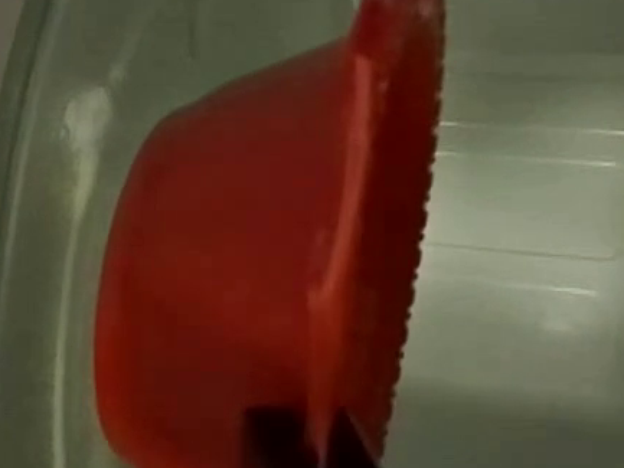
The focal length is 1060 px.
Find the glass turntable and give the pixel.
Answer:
[20,393]

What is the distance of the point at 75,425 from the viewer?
283 millimetres

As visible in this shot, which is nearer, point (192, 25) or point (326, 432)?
point (326, 432)

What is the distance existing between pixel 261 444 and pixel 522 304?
471mm

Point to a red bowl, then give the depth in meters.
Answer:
(202, 280), 0.176 meters

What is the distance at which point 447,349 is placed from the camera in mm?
611

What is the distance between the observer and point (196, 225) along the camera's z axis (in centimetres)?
18.0

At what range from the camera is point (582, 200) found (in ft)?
2.012

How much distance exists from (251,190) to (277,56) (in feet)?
0.894

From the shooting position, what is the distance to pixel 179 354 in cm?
17.9

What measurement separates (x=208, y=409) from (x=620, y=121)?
1.575ft

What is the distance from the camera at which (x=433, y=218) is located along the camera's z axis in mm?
632

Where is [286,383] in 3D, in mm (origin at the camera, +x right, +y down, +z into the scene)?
(-4, 23, 163)

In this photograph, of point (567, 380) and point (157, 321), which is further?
point (567, 380)

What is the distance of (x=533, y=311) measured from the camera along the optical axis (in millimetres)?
605

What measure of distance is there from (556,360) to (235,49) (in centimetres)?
29.3

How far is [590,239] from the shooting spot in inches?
23.91

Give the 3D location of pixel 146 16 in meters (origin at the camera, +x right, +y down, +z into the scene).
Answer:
(-0.047, -0.061, 0.301)

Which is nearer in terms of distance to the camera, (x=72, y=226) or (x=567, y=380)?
(x=72, y=226)
